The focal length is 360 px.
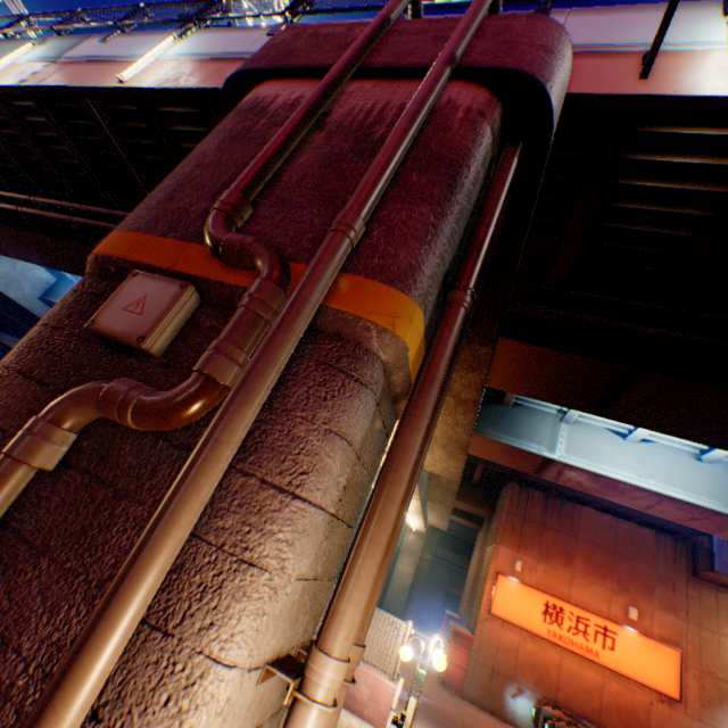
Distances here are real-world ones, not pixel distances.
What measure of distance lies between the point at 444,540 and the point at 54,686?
4315cm

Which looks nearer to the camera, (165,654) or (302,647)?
(165,654)

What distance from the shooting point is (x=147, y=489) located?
2.12 metres

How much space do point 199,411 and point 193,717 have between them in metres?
1.39

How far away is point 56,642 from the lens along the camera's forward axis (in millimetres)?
1793

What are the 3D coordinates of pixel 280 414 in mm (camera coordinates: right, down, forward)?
(-514, 311, 2236)

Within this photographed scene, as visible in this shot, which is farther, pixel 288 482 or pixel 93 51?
pixel 93 51

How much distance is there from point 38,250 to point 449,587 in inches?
1621

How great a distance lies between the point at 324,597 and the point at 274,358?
6.15ft

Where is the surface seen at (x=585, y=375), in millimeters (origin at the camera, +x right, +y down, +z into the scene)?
(4248, 229, 6988)

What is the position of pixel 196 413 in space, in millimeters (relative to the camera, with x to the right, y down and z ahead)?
(-948, 280, 2057)

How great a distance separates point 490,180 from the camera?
3781mm

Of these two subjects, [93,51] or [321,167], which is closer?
[321,167]

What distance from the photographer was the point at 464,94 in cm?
370

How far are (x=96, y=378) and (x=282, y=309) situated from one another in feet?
5.08

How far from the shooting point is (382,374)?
101 inches

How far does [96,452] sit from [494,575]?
17.9m

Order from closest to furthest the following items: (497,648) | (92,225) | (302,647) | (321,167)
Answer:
(302,647) < (321,167) < (92,225) < (497,648)

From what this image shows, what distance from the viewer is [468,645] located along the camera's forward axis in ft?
49.5

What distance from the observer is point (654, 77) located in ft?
15.0

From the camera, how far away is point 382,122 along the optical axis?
365 centimetres

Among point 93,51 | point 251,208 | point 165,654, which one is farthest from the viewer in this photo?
point 93,51

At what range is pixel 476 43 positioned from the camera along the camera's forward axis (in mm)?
4008
